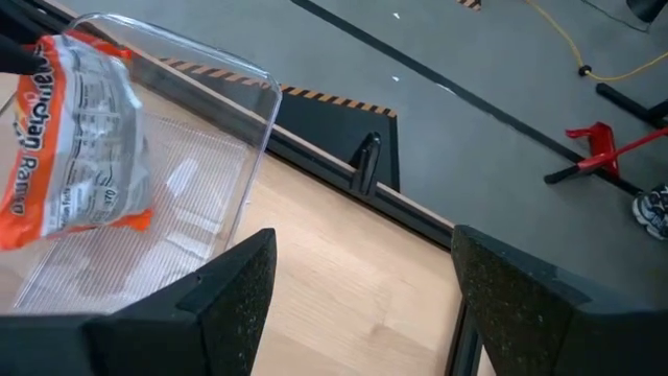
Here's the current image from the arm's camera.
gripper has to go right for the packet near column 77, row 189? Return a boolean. False
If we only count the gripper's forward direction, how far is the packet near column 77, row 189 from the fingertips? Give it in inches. Around 3.6 inches
